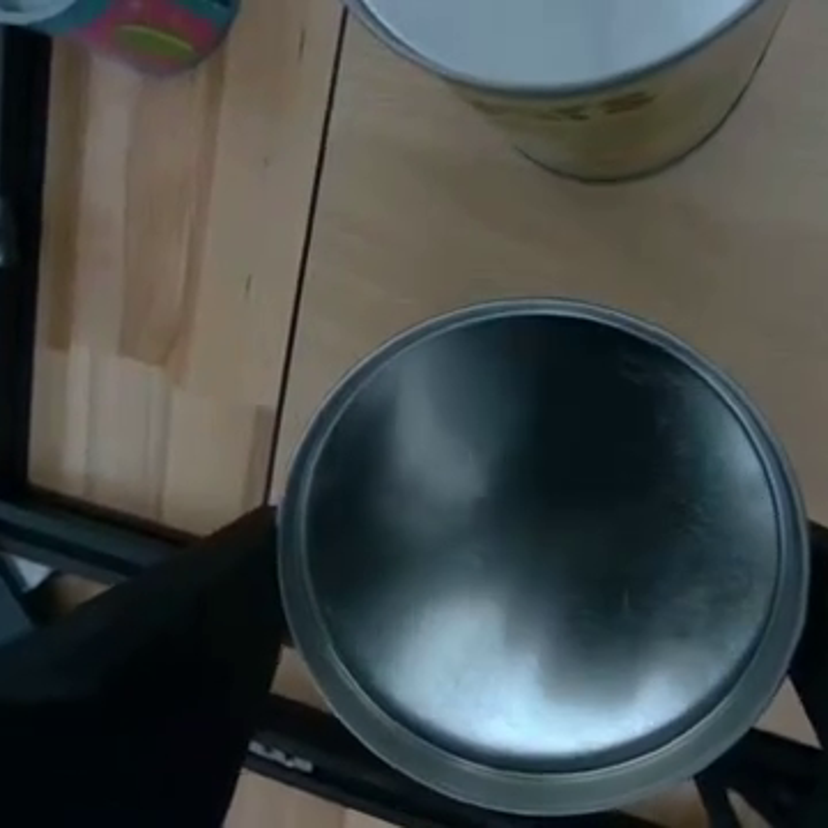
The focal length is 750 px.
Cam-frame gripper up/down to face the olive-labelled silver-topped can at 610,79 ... up
